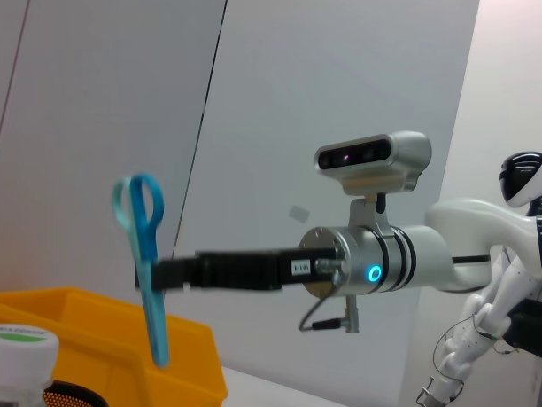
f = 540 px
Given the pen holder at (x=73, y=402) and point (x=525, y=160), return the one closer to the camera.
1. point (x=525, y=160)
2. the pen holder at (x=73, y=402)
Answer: 2. the pen holder at (x=73, y=402)
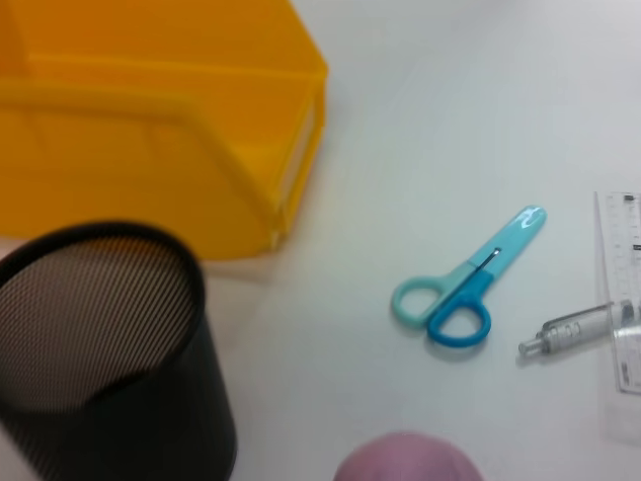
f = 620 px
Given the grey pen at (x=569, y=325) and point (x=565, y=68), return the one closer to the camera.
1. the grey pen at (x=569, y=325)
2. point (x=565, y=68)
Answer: 1. the grey pen at (x=569, y=325)
